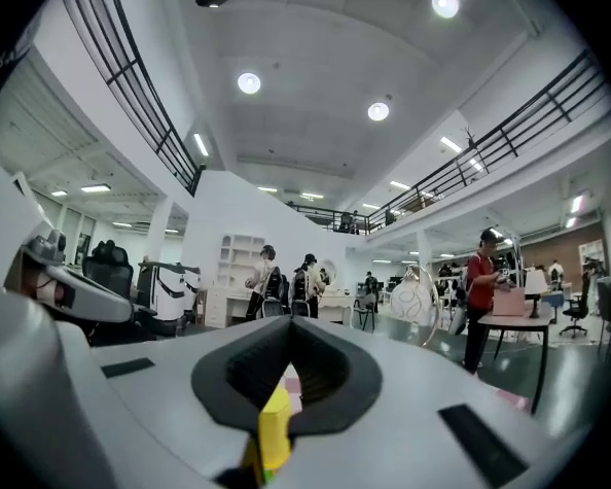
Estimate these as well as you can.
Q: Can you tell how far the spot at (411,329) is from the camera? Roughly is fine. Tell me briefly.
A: Roughly 3.0 meters from the viewpoint.
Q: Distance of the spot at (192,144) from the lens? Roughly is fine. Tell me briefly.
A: Approximately 4.3 meters.
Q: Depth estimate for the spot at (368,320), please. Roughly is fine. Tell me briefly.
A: 3.7 meters from the camera.
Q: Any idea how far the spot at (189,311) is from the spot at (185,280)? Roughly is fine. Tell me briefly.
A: Around 0.6 meters, point to point.
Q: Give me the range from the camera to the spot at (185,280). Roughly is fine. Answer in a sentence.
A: It's about 2.3 meters away.
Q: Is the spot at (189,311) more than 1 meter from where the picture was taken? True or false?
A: true
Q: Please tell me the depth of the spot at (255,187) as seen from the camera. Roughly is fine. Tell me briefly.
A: Somewhere near 3.7 meters.
